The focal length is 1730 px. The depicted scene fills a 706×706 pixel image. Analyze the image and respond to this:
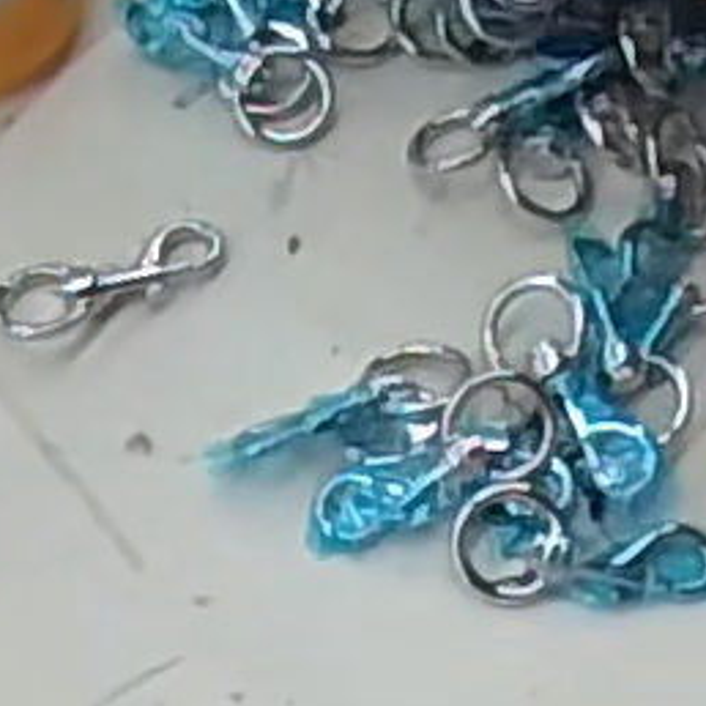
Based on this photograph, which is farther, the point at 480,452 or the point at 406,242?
the point at 406,242

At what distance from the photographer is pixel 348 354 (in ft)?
1.21

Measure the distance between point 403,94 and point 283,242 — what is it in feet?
0.15

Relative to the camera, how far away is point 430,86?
399 millimetres

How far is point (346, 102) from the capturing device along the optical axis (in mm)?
396

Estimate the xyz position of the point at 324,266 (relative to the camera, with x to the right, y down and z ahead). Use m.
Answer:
(-0.006, -0.019, 0.378)

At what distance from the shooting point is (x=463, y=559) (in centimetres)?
33.9

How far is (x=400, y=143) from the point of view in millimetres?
391

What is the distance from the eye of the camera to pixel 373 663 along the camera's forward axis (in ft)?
1.09

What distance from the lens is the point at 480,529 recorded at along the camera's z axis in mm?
341

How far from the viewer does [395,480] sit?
1.127 ft

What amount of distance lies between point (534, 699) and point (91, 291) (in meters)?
0.13

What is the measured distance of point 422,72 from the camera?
0.40 meters

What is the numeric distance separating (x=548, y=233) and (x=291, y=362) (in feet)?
0.21

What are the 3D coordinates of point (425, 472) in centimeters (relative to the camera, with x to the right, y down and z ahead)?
(1.4, 2.4, 34.3)

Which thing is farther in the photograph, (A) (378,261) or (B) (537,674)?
(A) (378,261)

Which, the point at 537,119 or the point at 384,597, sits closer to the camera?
the point at 384,597

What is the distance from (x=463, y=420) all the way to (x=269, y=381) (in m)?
0.04

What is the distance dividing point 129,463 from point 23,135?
0.09m

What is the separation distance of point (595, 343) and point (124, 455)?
3.90 inches

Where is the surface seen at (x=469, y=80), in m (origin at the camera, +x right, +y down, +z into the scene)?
(0.027, -0.063, 0.400)
